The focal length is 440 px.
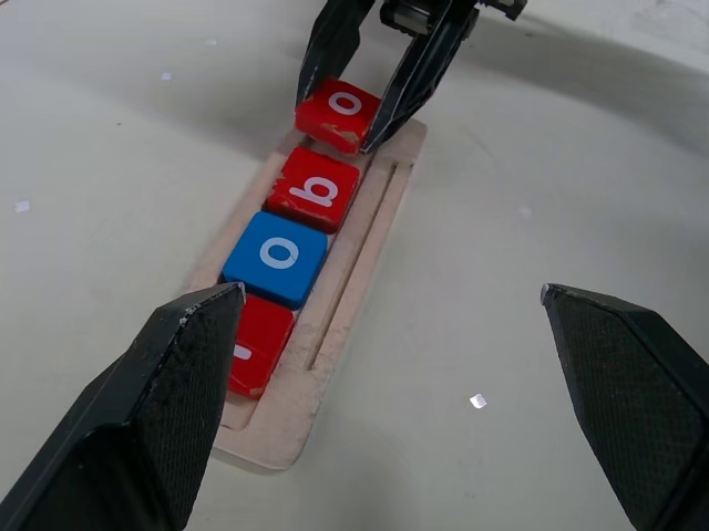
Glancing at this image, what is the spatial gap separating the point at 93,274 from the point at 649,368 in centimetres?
17.0

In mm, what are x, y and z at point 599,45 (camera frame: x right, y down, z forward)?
(162, -148, 284)

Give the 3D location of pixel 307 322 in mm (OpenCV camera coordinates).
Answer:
(-17, 20, 159)

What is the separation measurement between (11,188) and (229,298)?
14.2 centimetres

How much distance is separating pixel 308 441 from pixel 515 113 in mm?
200

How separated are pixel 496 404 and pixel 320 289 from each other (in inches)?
3.01

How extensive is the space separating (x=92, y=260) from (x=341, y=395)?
106mm

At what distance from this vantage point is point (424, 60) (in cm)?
17.9

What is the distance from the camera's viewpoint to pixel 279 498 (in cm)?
13.3

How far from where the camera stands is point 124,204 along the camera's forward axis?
0.580ft

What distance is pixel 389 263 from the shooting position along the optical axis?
7.10 inches

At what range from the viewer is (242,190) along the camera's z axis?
7.43 inches

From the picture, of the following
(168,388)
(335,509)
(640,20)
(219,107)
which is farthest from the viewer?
(640,20)

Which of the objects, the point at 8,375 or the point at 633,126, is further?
the point at 633,126

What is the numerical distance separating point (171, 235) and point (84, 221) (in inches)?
1.33

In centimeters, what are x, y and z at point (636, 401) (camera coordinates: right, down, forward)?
(4.6, 2.2, 7.0)

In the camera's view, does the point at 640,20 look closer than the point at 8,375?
No

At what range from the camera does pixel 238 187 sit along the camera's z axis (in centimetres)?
18.9

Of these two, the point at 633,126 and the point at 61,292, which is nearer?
the point at 61,292

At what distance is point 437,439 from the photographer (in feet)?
0.484

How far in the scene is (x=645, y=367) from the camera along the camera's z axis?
0.068 meters

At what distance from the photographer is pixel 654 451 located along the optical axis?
6.6 centimetres

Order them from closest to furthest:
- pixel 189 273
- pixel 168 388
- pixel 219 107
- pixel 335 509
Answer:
1. pixel 168 388
2. pixel 335 509
3. pixel 189 273
4. pixel 219 107
